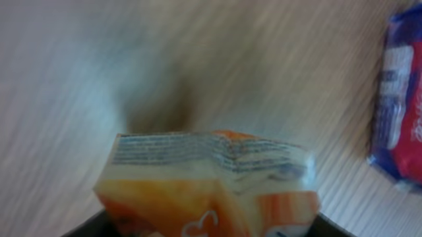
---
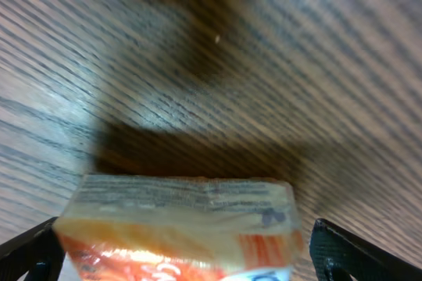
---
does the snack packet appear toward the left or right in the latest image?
left

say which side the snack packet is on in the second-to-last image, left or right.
right

